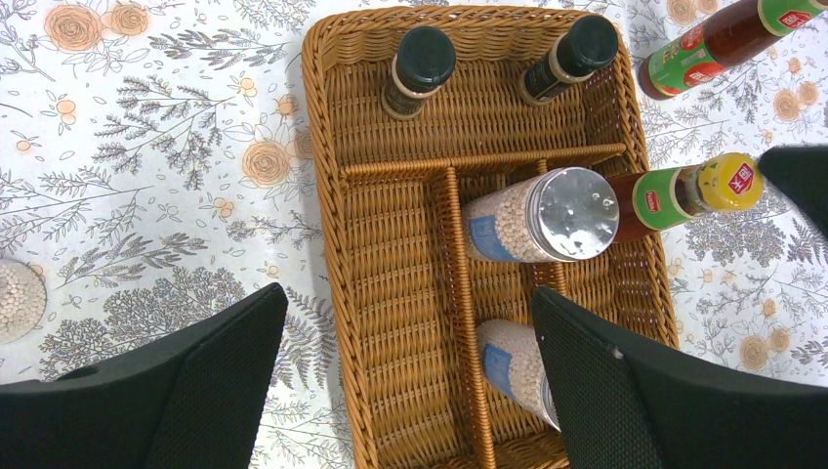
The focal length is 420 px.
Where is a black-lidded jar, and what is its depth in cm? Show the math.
Position in the image: (424, 59)
Edges: (392, 63), (443, 84)
Apparent span = √((443 − 392)² + (84 − 63)²) = 55 px
True span ≈ 3.8 cm
Depth = focal length × true span ÷ apparent span = 420 × 3.8 ÷ 55 = 29.0 cm
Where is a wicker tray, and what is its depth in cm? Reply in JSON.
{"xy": [400, 170], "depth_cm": 33.2}
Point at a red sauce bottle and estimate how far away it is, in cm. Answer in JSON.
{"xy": [751, 23], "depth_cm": 34.7}
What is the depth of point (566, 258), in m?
0.25
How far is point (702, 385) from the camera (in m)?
0.07
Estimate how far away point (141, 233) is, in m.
0.34
